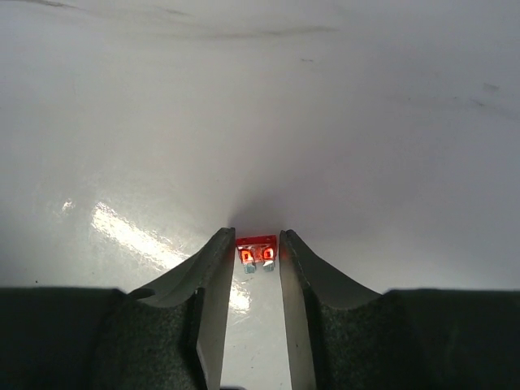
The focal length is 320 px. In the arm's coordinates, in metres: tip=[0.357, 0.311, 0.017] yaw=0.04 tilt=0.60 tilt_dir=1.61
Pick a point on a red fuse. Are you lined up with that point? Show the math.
Red fuse: pixel (255, 249)
Where the gripper would land, going straight down: (250, 234)
Offset right in the picture ≈ 0.002 m
Offset up in the picture ≈ -0.006 m
Picture right, in the arm's axes = (cos(yaw), sin(yaw)) = (cos(0.04), sin(0.04)) = (0.999, 0.040)
Picture up, in the arm's axes = (-sin(yaw), cos(yaw)) = (-0.040, 0.999)
Move = offset right × picture right + offset up × picture up = 0.002 × (0.999, 0.040) + (-0.006) × (-0.040, 0.999) = (0.002, -0.006) m
New position = tip + move = (0.357, 0.311) + (0.002, -0.006) = (0.359, 0.305) m
Distance to move = √(0.002² + (-0.006)²) = 0.006 m
Lined up (within 0.02 m)? 0.006 < 0.02, so yes
